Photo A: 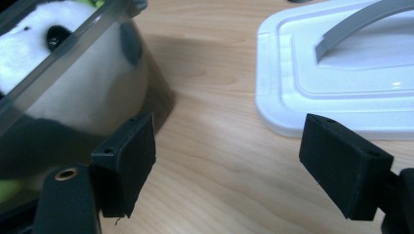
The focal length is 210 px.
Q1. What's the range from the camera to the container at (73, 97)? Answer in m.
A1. about 0.142 metres

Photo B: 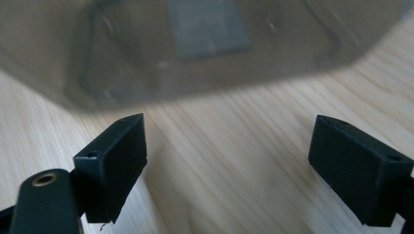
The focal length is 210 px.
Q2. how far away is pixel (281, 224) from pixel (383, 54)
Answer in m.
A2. about 0.129 metres

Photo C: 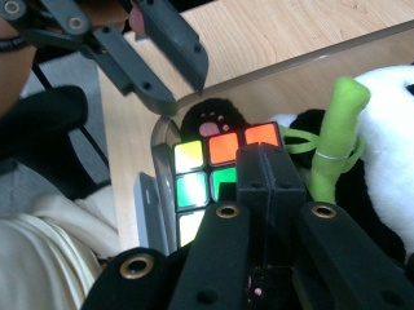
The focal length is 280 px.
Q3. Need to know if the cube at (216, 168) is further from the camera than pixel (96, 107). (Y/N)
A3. N

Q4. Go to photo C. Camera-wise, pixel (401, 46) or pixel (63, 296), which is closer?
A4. pixel (401, 46)

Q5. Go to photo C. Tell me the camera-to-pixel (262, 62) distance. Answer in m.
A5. about 0.383 metres

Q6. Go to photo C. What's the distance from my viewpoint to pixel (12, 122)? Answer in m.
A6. about 0.461 metres

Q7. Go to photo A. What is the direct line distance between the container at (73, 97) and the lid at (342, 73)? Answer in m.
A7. about 0.230 metres

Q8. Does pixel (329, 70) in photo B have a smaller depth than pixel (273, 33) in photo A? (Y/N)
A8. Y

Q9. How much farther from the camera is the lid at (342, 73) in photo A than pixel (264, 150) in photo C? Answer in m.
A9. 0.095 metres

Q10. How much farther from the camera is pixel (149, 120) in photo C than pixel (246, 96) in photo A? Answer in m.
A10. 0.154 metres

